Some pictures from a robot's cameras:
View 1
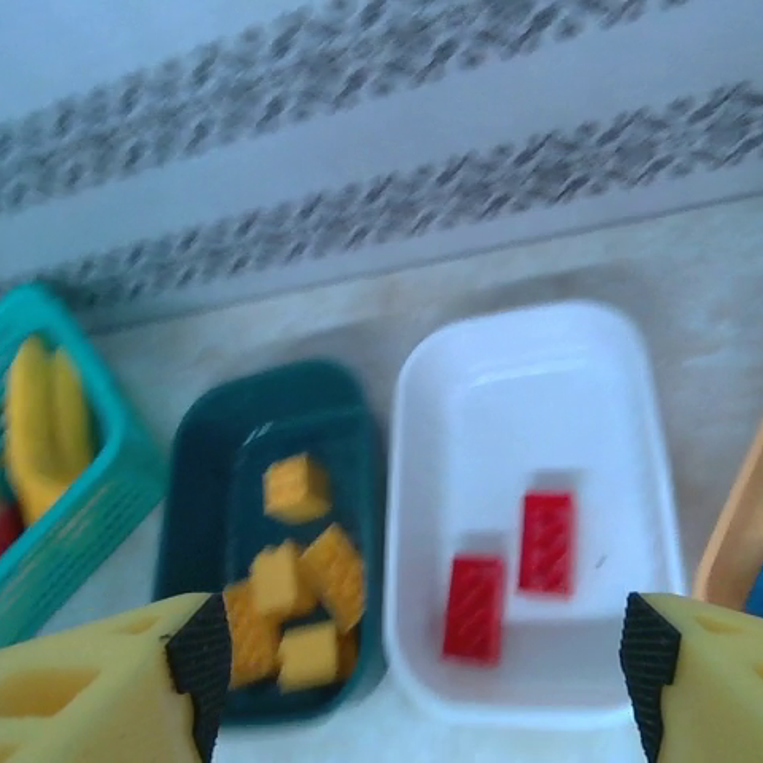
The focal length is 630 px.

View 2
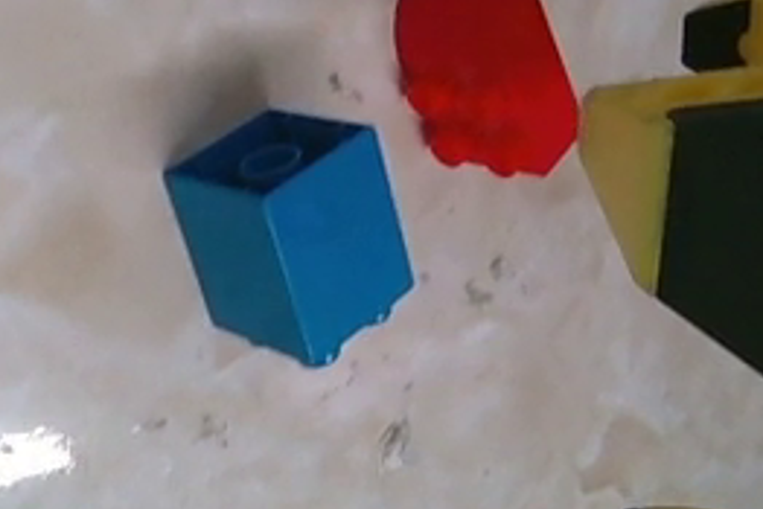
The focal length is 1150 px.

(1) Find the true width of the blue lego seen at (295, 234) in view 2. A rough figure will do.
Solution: 4cm
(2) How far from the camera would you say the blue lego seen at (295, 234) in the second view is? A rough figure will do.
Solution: 22cm
